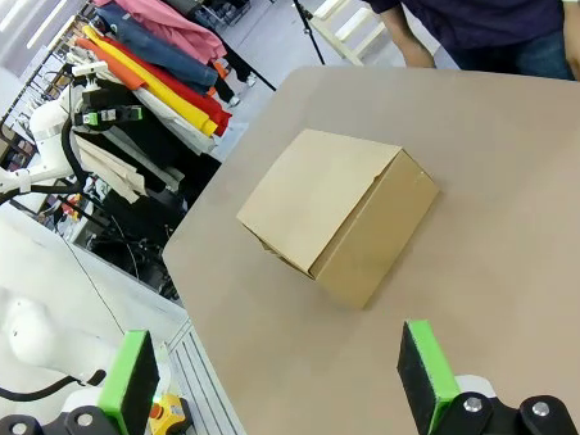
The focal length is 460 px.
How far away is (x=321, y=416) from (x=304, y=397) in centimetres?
4.1

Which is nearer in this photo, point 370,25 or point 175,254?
point 175,254

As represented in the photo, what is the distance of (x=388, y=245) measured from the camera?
0.528 m

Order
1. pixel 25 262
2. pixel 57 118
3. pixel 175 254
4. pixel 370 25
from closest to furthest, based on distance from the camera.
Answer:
pixel 57 118, pixel 175 254, pixel 25 262, pixel 370 25

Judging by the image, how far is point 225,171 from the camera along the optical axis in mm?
1105

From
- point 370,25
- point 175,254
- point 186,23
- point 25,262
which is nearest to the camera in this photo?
point 175,254

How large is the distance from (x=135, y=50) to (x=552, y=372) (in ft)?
6.482

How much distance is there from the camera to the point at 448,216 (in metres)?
0.531

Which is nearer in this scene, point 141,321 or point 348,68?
point 348,68

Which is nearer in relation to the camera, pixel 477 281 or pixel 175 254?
pixel 477 281

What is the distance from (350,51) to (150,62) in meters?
1.390

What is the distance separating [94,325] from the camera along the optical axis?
1.963 m

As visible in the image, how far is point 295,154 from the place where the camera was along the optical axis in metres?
0.698

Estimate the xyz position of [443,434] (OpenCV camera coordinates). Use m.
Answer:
(0.034, 0.048, 0.092)

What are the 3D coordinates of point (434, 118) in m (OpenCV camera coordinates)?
(0.209, -0.141, 0.642)

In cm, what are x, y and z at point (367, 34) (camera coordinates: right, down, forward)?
(54.3, -125.7, 301.4)

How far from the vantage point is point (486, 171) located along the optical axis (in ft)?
1.707

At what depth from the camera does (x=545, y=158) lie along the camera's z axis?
0.462m

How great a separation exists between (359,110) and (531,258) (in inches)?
18.18

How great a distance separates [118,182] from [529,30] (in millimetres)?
1860

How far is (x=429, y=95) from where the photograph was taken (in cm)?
67.6

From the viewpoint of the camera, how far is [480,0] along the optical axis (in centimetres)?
55.5

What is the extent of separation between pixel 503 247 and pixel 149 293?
6.837ft
